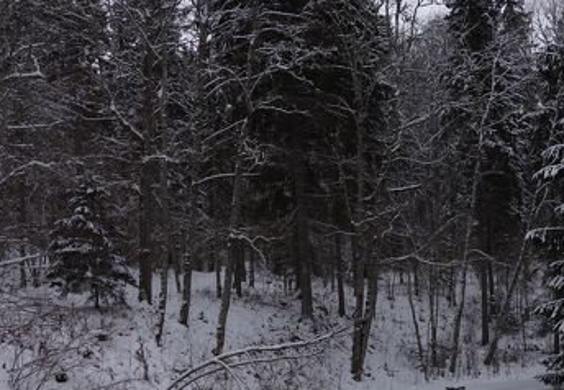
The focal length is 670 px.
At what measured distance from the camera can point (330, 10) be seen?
21.1 metres

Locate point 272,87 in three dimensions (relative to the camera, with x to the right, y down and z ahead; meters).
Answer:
(-0.23, -3.31, 21.28)

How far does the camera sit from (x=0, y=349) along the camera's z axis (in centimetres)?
1350

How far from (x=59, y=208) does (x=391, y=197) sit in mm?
11241

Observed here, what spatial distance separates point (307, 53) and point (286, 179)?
18.4ft

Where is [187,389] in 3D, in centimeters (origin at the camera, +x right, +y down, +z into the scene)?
(-200, 417, 1438)

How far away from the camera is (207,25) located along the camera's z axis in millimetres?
18193

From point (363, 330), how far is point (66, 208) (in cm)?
944

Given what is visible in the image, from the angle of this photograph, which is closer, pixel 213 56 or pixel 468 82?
pixel 213 56

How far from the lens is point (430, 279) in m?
25.3

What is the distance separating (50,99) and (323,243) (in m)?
16.9

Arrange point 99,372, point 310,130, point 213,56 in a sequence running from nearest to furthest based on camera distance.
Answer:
point 99,372 → point 213,56 → point 310,130

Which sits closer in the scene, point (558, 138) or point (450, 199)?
point (558, 138)

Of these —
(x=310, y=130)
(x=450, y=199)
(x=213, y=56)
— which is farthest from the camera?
(x=450, y=199)

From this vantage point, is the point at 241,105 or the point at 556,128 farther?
the point at 241,105

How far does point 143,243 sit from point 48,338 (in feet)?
21.2

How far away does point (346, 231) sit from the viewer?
878 inches

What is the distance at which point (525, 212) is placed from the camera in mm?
26984

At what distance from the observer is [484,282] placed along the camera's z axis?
89.5 ft

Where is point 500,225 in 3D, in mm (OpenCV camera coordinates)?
(9339, 1267, 27560)

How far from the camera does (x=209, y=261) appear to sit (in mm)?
38374

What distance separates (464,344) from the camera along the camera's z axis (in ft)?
87.5

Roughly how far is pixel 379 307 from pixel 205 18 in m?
15.8
